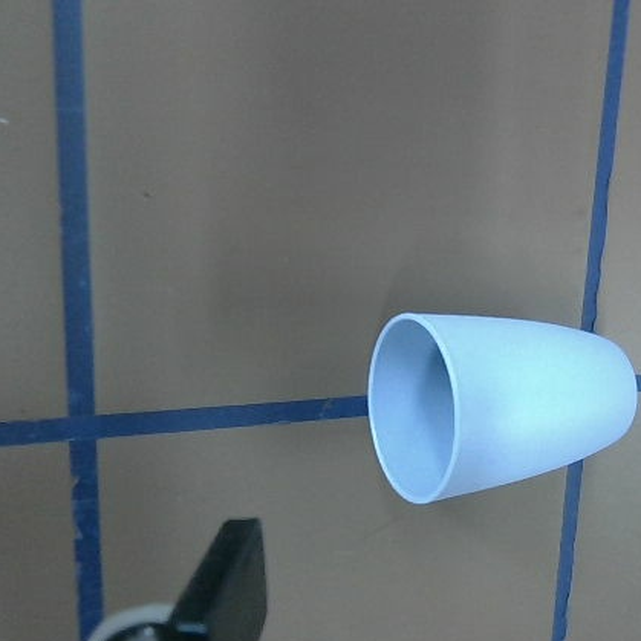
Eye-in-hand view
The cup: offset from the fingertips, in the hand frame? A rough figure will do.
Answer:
right by 0 inches, up by 0 inches, forward by 4 inches
